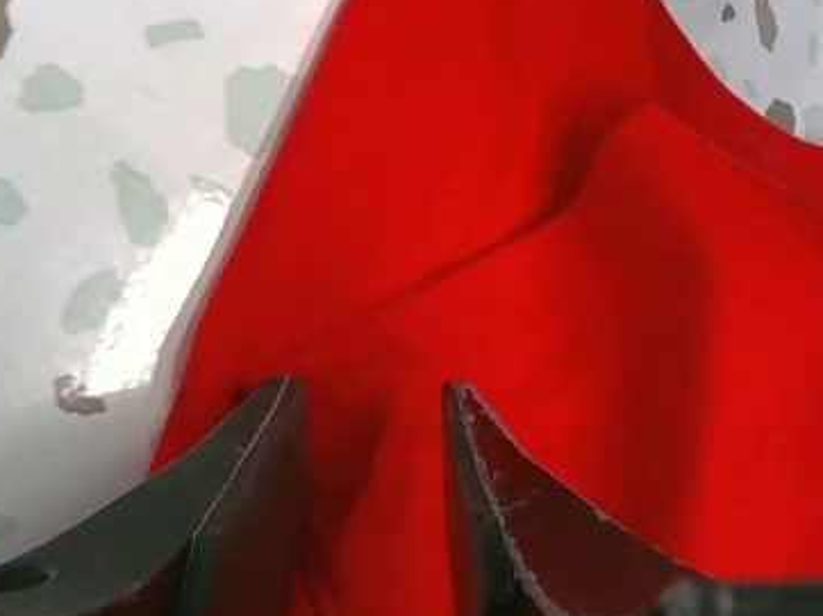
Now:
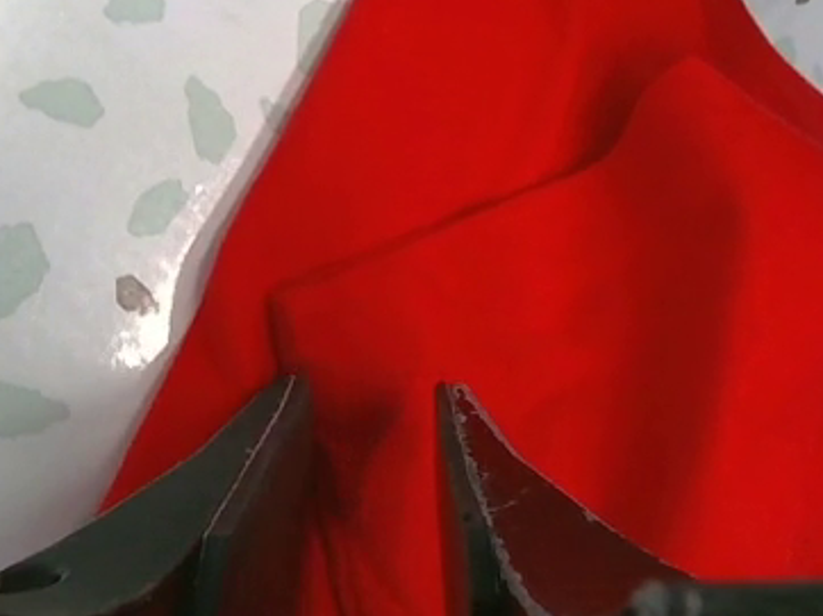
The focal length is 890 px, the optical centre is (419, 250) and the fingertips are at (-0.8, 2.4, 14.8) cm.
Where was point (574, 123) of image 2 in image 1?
[537, 177]
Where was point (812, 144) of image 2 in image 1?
[773, 183]
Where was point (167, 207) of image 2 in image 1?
[102, 299]
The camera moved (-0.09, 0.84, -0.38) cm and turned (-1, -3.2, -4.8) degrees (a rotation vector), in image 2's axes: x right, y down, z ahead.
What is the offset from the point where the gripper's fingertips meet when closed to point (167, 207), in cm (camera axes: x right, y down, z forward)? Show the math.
Match in image 1: (102, 299)
Lens distortion: small
With the camera's turn undone = (102, 299) rotated by (1, 3.2, 4.8) degrees = (155, 259)
Parallax in y = 259 - 207 = 52 px
Pixels from centre = 259 - 250 = 9 px
Depth = (focal length * move down - pixels from centre * move ahead) / parallax = (890 * 0.84 - 9 * (-0.38)) / 52 = (747.6 - (-3.42)) / 52 = 751.02 / 52 = 14.4 cm
Right of the camera = (x - centre x) * depth / focal length = (167 - 419) * 14.4 / 890 = -4.1 cm
Down from the camera = (y - centre y) * depth / focal length = (207 - 250) * 14.4 / 890 = -0.7 cm
From the fingertips = (right, down, depth) - fingertips = (-4.1, -0.7, 14.4) - (-0.8, 2.4, 14.8) = (-3.3, -3.1, -0.4) cm
Is that point where the fingertips would close? no
